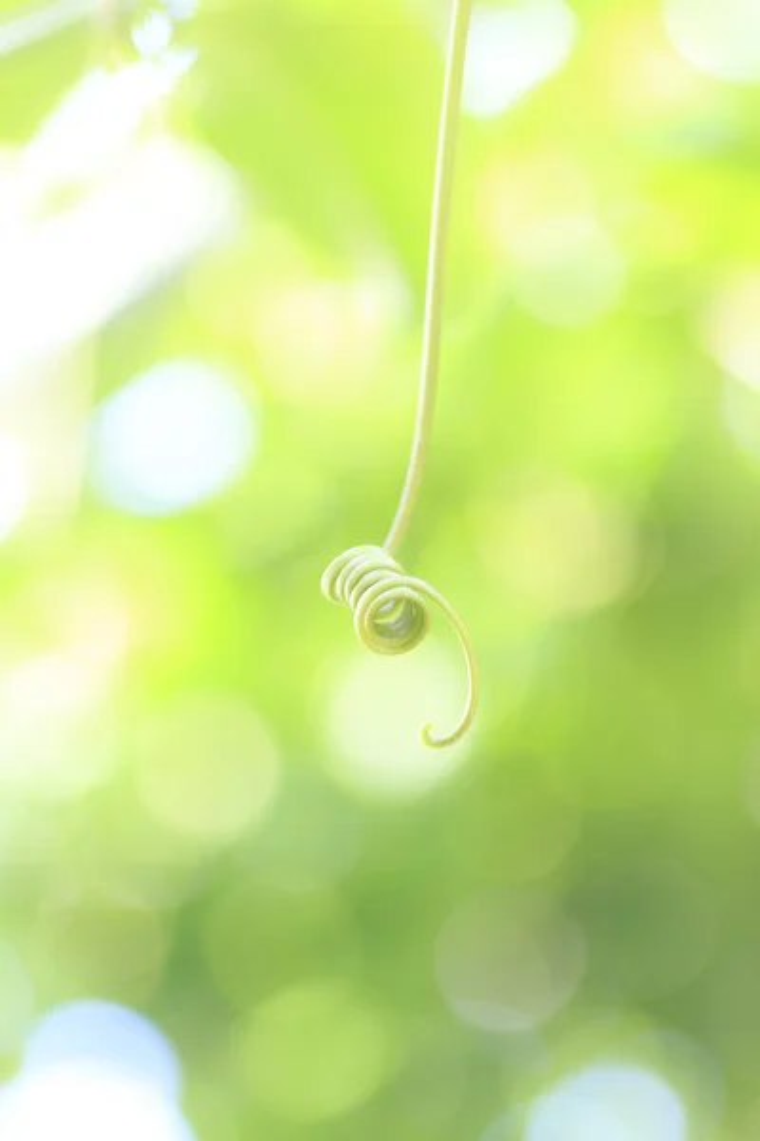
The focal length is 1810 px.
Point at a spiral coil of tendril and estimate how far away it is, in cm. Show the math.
Location: (396, 615)
Endpoints: (344, 552), (472, 721)
Size in the image = √((472 - 344)² + (721 - 552)²) = 212 px
Real size ≈ 2.4 cm
Distance from the camera = focal length · real size / size in the image = 1810 · 2.4 / 212 = 20.5 cm
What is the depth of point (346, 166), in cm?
30.7
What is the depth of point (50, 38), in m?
0.29
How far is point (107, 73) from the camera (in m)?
0.29
